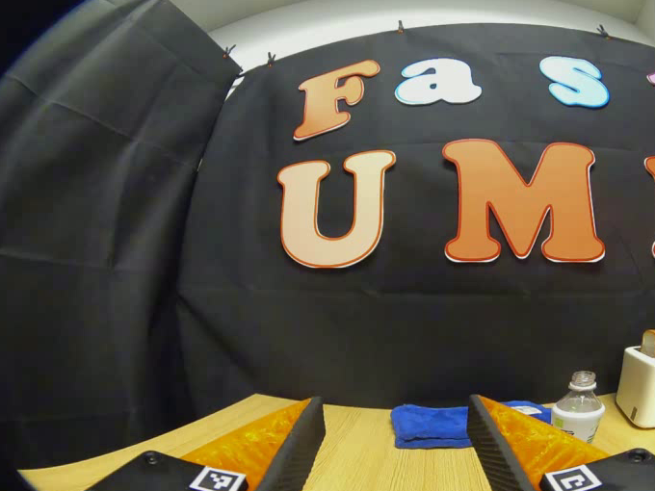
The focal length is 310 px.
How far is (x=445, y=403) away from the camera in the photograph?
593 millimetres

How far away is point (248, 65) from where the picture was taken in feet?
3.85

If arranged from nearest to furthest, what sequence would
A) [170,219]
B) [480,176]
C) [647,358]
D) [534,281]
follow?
[647,358], [534,281], [480,176], [170,219]

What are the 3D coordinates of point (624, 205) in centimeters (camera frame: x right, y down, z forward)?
(68.9, -13.5, 47.2)

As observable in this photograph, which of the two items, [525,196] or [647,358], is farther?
[525,196]

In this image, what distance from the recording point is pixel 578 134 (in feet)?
1.78

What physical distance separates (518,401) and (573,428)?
41.9cm

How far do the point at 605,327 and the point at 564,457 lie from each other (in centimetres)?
69.7

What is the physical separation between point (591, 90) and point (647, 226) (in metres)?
0.48

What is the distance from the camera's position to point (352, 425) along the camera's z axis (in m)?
0.57

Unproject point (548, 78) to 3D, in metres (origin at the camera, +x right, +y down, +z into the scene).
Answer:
(0.586, -0.580, 0.592)

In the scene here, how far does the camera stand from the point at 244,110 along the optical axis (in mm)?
1038

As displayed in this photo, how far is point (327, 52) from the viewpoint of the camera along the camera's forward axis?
37.36 inches

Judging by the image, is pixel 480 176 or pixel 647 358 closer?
pixel 647 358

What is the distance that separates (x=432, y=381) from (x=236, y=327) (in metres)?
0.56

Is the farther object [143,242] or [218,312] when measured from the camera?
[218,312]

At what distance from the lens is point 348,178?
2.601 feet

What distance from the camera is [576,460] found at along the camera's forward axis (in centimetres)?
4.7

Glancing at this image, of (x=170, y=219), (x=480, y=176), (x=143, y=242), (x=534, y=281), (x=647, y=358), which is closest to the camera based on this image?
(x=647, y=358)

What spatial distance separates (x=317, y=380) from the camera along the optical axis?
0.73 m

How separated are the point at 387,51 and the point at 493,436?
1.15m

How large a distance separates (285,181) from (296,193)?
0.06 m

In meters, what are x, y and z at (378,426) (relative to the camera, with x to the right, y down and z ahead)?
(0.092, 0.449, 0.564)
